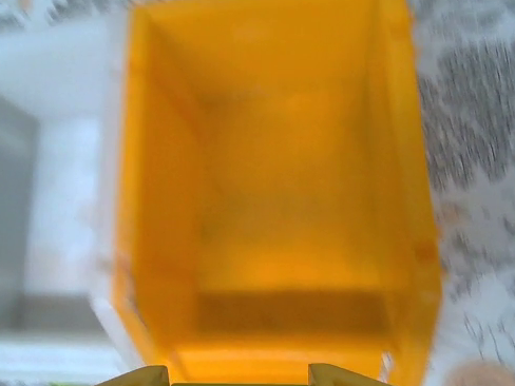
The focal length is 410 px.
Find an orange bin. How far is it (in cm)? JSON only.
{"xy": [277, 252], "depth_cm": 22.8}
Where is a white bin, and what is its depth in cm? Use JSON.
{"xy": [5, 234], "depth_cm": 25.6}
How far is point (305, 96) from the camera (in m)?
0.241
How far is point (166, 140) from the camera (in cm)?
20.4
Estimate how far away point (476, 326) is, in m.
0.200
